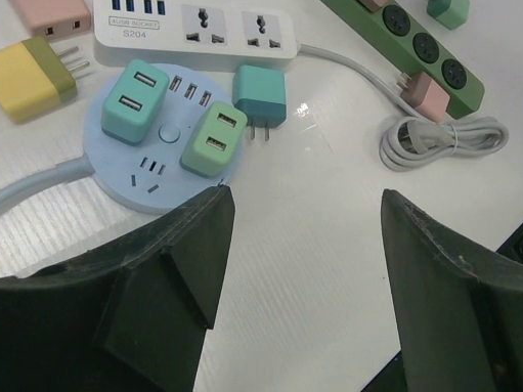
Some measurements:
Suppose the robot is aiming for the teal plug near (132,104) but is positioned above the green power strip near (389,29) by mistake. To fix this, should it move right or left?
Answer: Left.
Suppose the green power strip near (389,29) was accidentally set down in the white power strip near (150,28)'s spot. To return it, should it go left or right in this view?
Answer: Right.
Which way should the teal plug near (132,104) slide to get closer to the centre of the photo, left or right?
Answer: Right.
